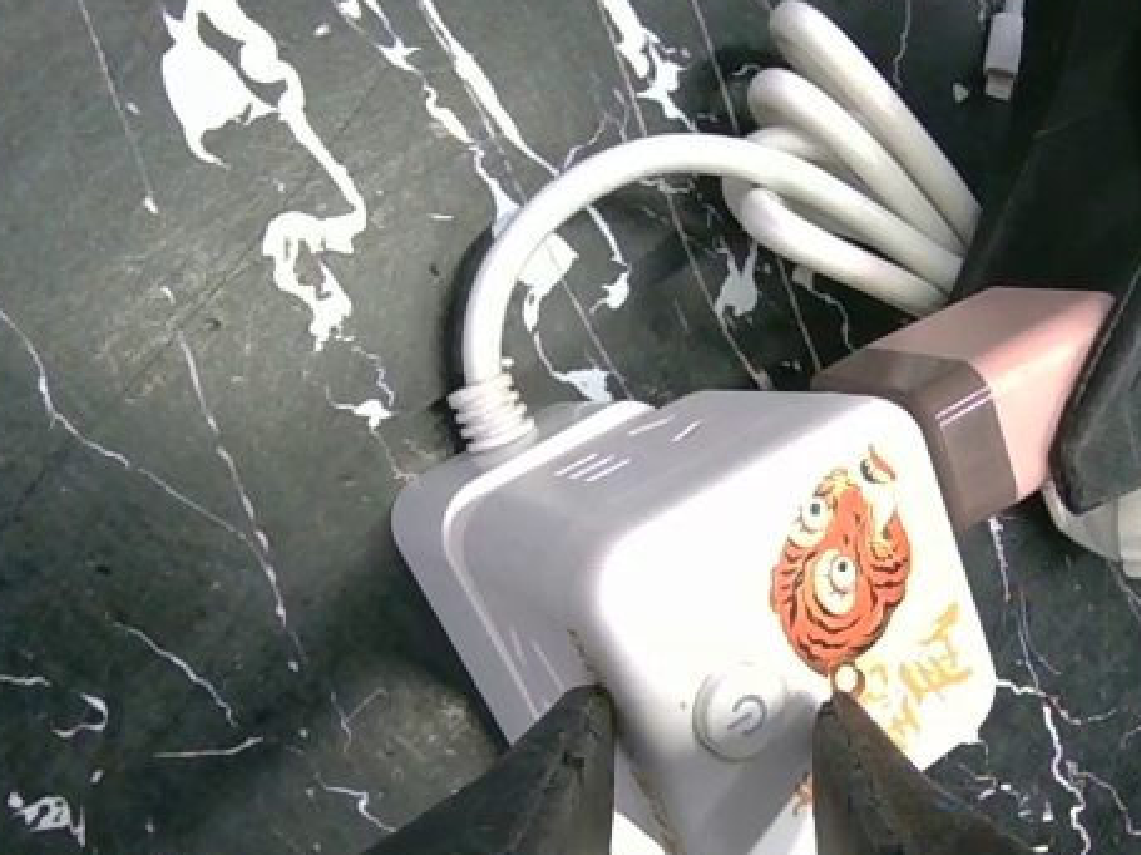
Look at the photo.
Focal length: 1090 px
From one end to the other, the tiger sticker is roughly 0.029 metres.
Seen from the camera, the tiger sticker lies at a depth of 0.148 metres.
